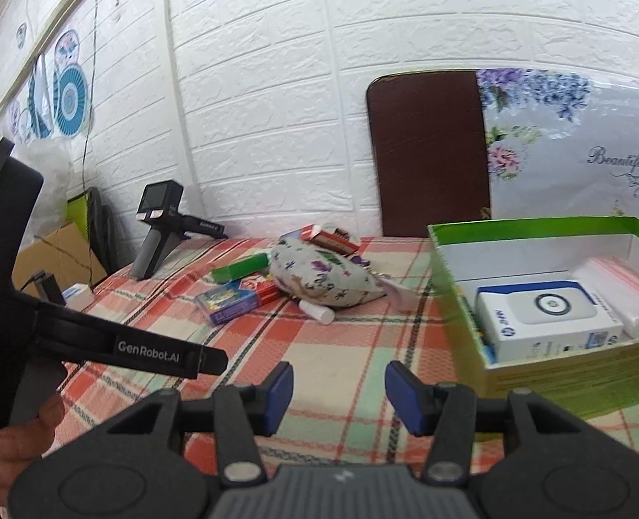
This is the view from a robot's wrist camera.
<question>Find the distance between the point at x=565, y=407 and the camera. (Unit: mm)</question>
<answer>157</answer>
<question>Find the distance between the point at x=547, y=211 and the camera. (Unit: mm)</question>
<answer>418</answer>
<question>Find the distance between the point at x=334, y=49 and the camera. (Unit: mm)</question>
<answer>468</answer>
